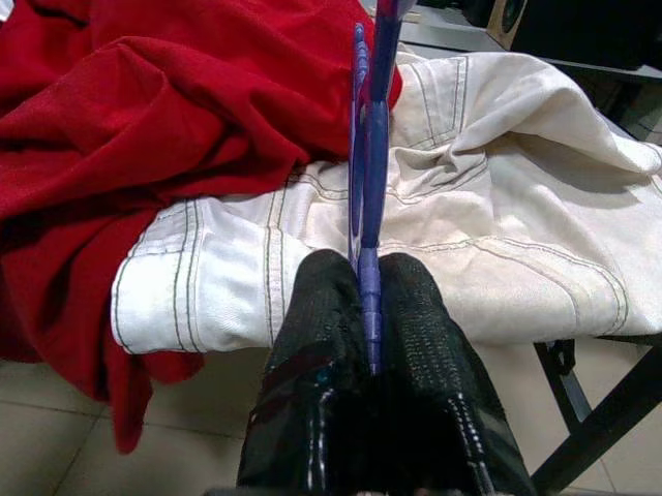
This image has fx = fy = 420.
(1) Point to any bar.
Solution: (x=371, y=155)
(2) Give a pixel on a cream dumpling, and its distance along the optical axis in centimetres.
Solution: This photo doesn't show any cream dumpling.
